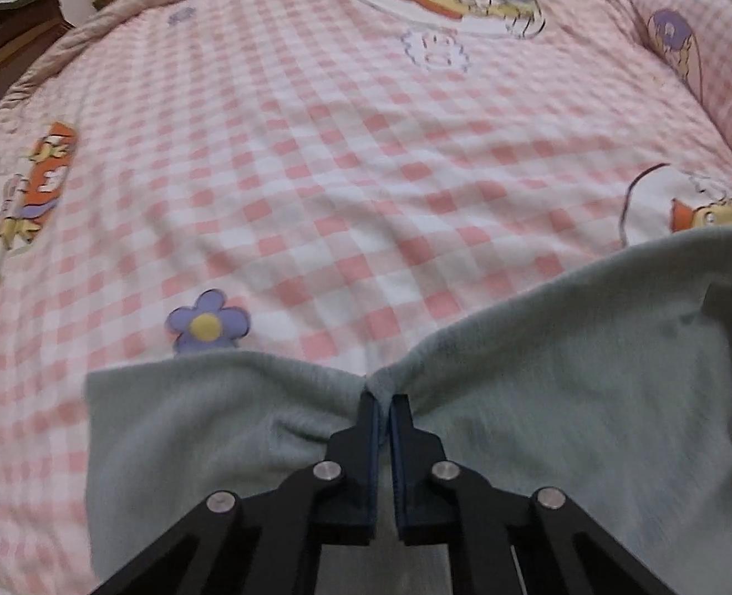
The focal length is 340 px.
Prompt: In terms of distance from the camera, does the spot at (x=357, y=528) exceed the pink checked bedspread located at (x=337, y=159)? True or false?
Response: false

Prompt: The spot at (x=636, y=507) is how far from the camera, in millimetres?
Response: I'd estimate 107 mm.

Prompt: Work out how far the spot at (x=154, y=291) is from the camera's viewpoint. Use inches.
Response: About 7.5 in from the camera.

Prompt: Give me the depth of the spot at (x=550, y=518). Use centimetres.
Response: Looks like 5.6 cm.

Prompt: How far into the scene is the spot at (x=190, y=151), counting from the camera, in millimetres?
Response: About 255 mm from the camera.

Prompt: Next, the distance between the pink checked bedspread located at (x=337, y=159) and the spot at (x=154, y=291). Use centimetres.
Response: Best guess: 15.5 cm.

